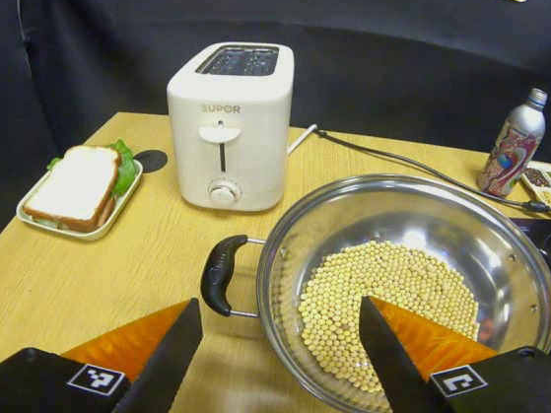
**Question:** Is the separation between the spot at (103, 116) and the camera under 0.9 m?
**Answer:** yes

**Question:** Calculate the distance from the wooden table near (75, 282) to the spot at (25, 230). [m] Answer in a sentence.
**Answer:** Measured in 3D, the distance from the wooden table near (75, 282) to the spot at (25, 230) is 0.117 m.

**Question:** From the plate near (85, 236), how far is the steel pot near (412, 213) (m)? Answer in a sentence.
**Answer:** Measured point to point, the plate near (85, 236) and the steel pot near (412, 213) are 0.330 m apart.

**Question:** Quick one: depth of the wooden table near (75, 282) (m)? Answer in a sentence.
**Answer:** From where the picture was taken, the wooden table near (75, 282) is about 0.253 m away.

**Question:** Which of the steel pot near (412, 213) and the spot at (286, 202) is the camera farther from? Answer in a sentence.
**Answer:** Measured from the camera, the farther of the steel pot near (412, 213) and the spot at (286, 202) is the spot at (286, 202).

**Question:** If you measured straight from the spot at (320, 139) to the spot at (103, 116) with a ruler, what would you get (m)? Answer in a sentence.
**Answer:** Taking depth into account, the spot at (320, 139) and the spot at (103, 116) are 0.436 m apart.

